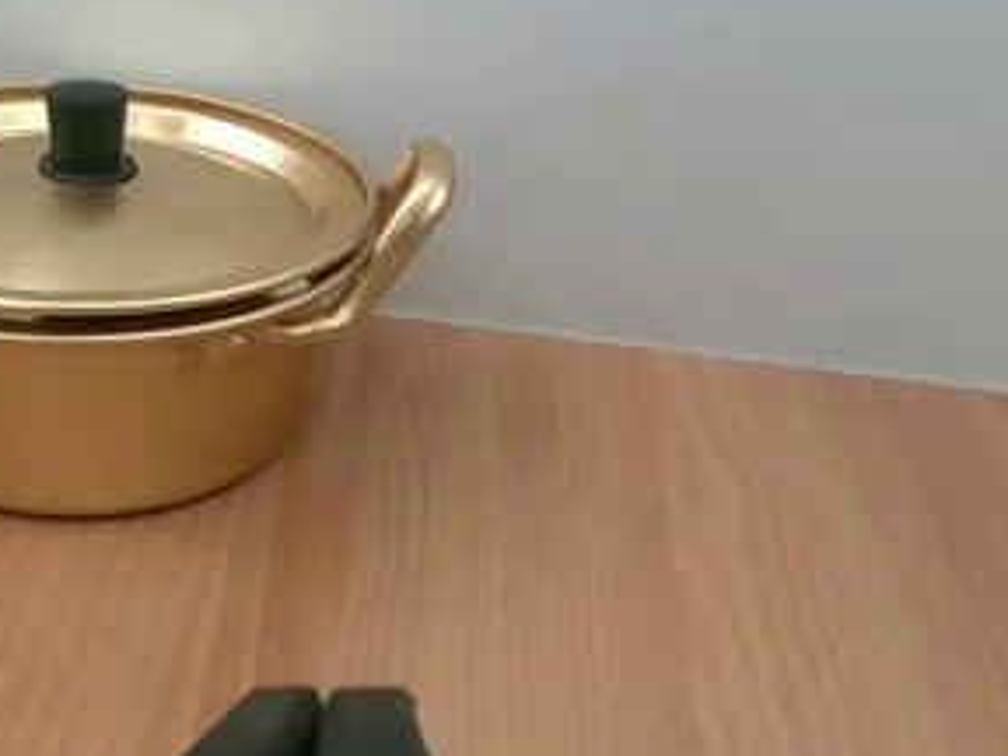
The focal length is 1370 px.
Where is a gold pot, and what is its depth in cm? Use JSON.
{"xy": [89, 281], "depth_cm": 33.4}
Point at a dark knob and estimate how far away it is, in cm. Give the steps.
Position in the image: (82, 106)
Endpoints: (87, 82), (87, 183)
Size in pixels = 183 - 82 = 101 px
True size ≈ 2.8 cm
Depth = focal length * true size / size in pixels = 1370 * 2.8 / 101 = 38.0 cm
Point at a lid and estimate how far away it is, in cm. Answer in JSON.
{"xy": [75, 194], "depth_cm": 37.7}
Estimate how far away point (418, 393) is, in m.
0.455
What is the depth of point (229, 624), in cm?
34.4
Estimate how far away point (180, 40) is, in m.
0.459
